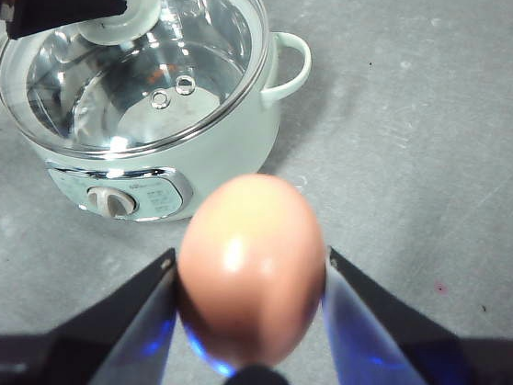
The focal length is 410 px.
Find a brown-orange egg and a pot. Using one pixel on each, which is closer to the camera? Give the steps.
Brown-orange egg: pixel (252, 262), depth ≈ 10.1 cm
Pot: pixel (223, 157), depth ≈ 35.0 cm
Comparison: 10.1 < 35.0
Closer to the camera: brown-orange egg
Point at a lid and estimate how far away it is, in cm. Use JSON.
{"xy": [86, 87], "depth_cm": 45.6}
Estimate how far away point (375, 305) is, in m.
0.09
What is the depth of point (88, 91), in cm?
45.8
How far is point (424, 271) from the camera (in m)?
0.38
